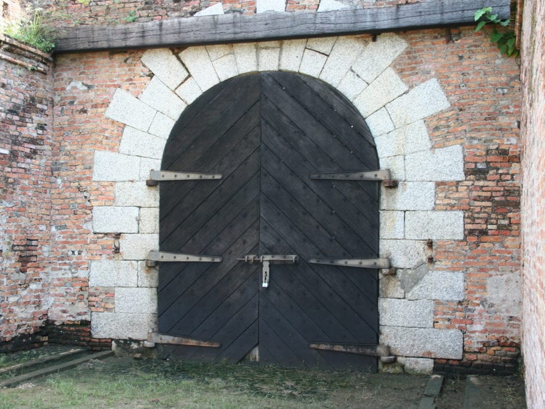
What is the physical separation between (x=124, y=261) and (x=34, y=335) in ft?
4.45

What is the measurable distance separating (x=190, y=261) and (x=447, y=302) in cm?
267

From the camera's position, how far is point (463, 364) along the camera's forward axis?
574cm

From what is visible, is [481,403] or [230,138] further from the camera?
[230,138]

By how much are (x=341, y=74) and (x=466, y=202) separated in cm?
179

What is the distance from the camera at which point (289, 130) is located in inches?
251

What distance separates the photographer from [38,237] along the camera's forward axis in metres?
6.91

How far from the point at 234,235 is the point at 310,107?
5.12 feet

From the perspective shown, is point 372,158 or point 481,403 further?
point 372,158

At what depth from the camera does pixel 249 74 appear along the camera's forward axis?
653cm

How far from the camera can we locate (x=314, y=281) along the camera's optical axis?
6184mm

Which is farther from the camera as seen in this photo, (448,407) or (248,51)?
(248,51)

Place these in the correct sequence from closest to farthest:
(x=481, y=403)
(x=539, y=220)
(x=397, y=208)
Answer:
(x=539, y=220) < (x=481, y=403) < (x=397, y=208)

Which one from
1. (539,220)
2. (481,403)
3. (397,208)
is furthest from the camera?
(397,208)

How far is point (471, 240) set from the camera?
5787mm

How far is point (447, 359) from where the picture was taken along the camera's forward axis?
5.79m

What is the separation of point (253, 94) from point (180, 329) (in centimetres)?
263

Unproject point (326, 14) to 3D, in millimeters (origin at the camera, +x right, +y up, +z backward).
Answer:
(551, 1926, -6166)

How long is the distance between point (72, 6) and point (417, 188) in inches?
176

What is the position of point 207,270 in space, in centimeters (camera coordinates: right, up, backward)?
(-70, -70, -650)

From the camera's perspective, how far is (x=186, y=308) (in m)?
6.53

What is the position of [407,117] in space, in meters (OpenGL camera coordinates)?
(1.34, 0.87, -6.05)

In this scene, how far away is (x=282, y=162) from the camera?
20.8 ft
